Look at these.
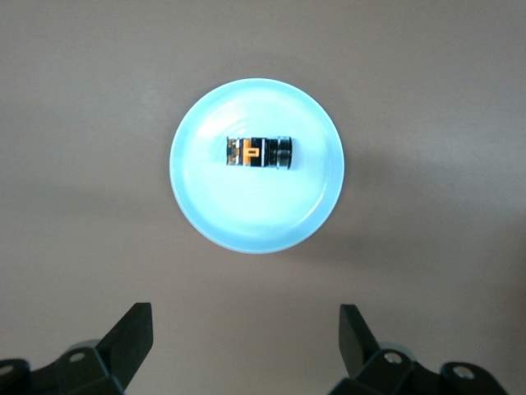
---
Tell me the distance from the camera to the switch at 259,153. 318mm.
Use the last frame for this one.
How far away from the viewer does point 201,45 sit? 334mm.
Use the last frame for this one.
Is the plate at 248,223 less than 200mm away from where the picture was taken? No.
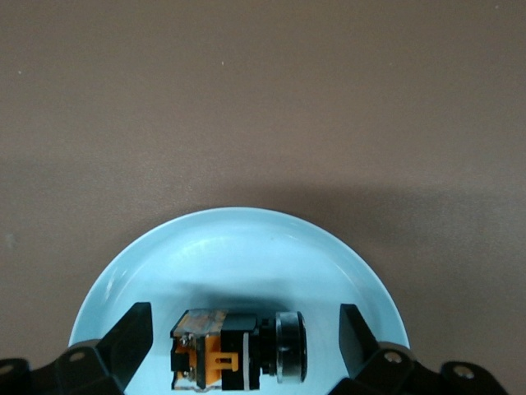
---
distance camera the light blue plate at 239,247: 178mm.
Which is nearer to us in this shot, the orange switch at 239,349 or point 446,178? The orange switch at 239,349.
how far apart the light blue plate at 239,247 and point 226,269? 15mm.
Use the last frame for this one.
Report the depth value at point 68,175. 189mm.
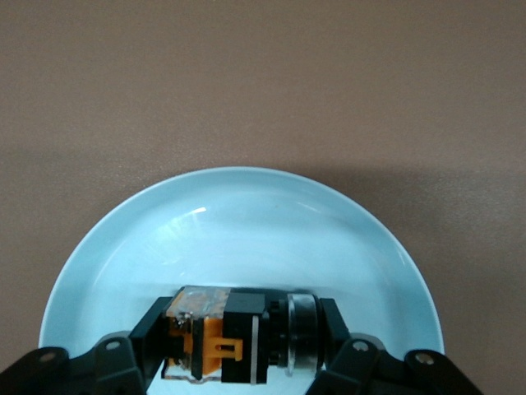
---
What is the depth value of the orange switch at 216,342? 125mm.
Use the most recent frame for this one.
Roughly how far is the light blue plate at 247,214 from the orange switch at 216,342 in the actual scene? 57mm.
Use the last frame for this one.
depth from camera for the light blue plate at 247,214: 151mm.
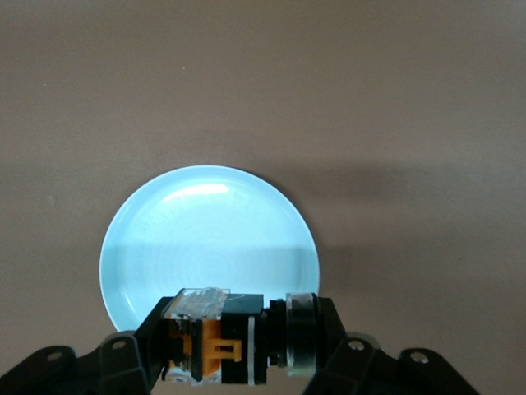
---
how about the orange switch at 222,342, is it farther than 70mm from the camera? Yes.
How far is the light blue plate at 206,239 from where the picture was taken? 274mm.
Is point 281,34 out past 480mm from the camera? No.
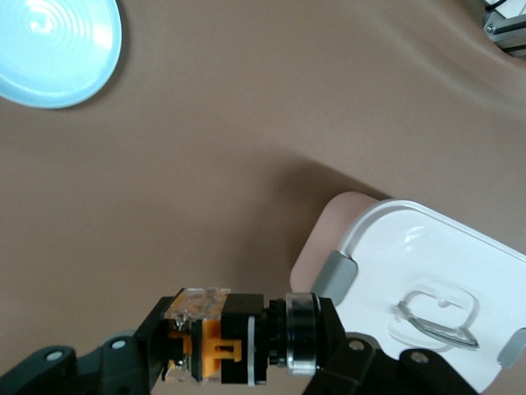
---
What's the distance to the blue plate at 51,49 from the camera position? 369mm.
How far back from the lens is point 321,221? 468mm.
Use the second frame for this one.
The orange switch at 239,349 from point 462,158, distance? 165mm.
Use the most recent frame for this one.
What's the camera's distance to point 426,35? 453mm.
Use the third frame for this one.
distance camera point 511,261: 159mm.
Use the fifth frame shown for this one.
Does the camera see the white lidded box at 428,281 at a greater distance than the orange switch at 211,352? Yes.
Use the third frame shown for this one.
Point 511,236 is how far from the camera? 159mm.
